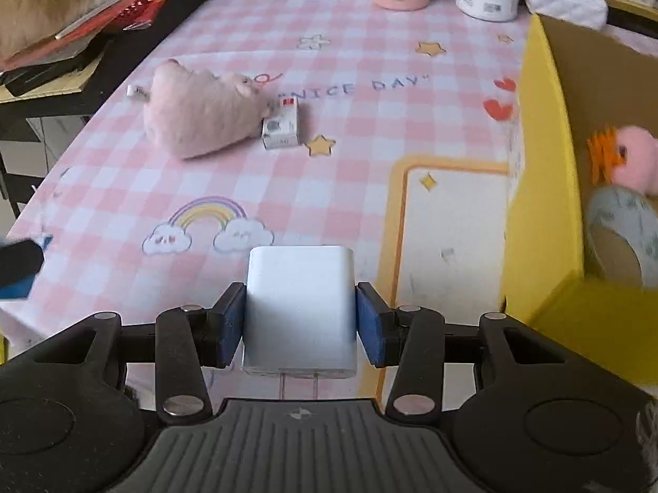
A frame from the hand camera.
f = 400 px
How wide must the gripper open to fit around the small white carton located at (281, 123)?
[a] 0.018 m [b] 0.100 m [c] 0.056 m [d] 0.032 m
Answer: d
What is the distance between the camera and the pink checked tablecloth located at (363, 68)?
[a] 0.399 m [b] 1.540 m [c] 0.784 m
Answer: a
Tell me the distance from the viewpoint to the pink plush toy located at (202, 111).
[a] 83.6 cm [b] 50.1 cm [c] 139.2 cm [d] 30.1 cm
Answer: d
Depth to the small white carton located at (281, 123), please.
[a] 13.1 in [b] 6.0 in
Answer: a
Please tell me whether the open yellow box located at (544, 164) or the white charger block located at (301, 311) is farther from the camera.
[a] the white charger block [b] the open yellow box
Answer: b
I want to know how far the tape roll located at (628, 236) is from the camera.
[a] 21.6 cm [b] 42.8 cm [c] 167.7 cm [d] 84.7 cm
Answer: a
